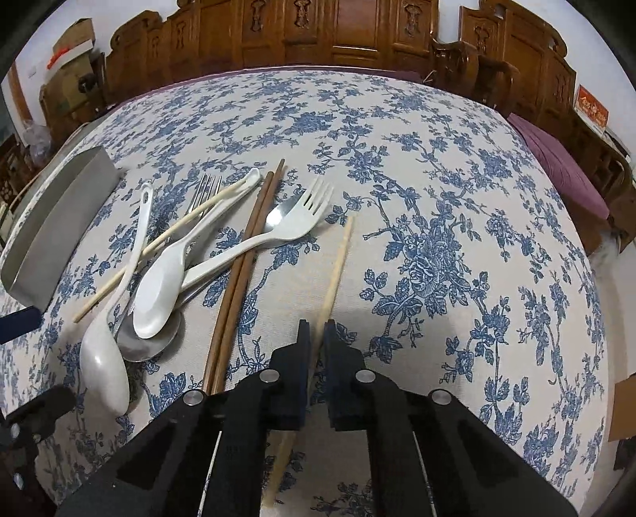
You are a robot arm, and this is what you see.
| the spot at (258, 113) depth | 27 centimeters |
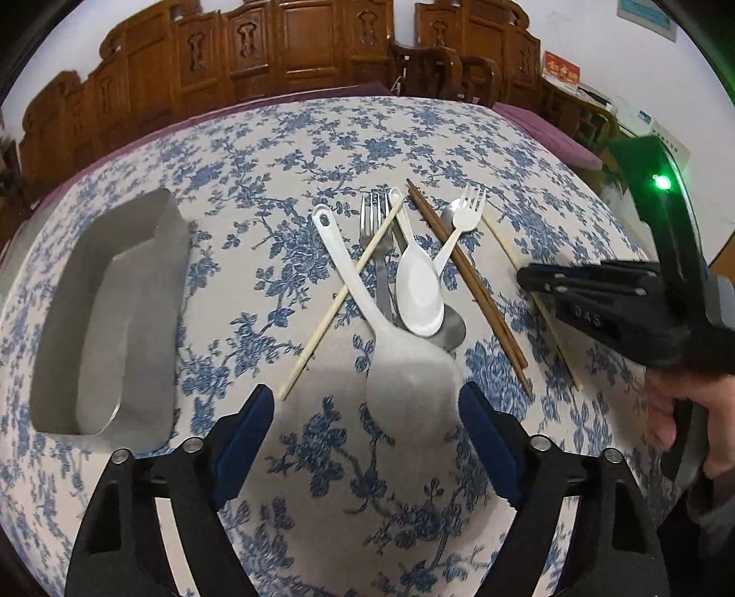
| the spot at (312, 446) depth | 14 centimeters |
